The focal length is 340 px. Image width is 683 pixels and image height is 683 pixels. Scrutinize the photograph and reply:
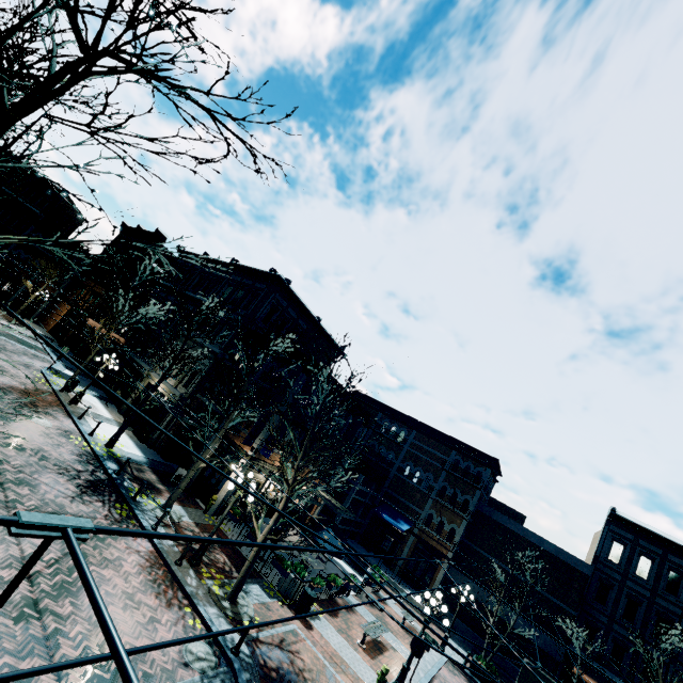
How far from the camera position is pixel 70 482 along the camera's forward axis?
13.0m

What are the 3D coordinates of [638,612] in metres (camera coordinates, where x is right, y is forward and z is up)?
(20.34, 23.38, -18.52)

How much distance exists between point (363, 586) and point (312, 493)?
663cm

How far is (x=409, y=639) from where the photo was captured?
720 inches

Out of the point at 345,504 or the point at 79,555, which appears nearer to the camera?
the point at 79,555

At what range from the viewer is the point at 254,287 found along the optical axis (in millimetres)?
25797

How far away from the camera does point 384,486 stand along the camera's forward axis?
30953 mm

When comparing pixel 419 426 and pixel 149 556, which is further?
pixel 419 426

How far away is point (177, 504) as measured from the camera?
1661 cm

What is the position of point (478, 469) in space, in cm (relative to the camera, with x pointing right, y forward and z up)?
(1152, 2869, -1071)

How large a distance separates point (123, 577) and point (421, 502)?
79.5 ft

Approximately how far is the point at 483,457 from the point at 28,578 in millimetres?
28852

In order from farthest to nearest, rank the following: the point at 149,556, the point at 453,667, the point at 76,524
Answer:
the point at 453,667 → the point at 149,556 → the point at 76,524

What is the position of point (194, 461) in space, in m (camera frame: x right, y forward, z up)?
(-6.77, 15.75, -5.54)

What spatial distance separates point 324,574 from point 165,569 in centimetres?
1101

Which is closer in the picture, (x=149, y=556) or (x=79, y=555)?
(x=79, y=555)

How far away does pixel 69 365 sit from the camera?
95.8ft

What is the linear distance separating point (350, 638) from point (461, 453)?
18538mm

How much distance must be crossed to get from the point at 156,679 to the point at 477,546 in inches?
1066

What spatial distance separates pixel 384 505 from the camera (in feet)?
98.0

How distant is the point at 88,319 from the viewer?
24.1 meters

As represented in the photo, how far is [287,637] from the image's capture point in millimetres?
11945

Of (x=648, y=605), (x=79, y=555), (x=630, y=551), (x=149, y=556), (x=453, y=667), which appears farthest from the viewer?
(x=630, y=551)
